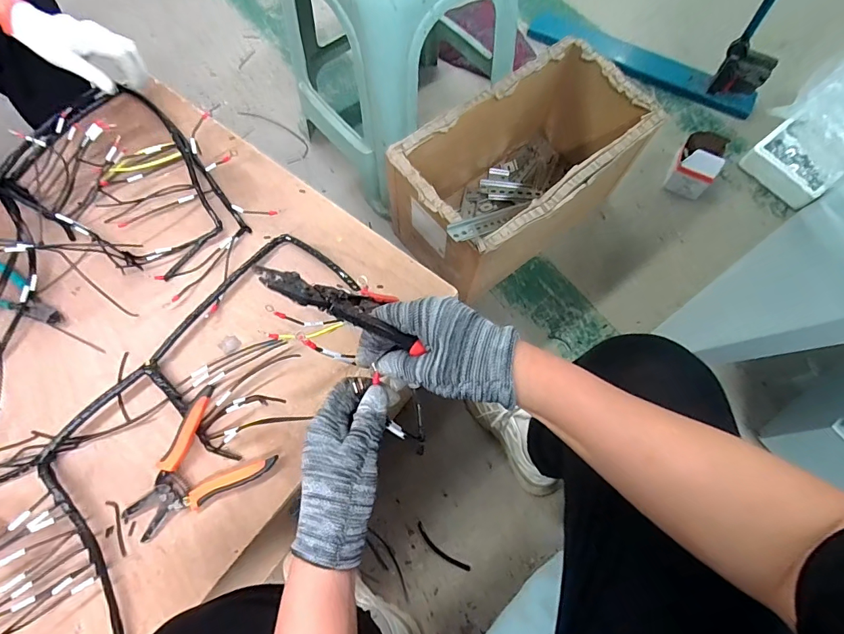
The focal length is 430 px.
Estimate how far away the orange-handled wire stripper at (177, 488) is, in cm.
49.0
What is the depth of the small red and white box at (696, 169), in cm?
97.4
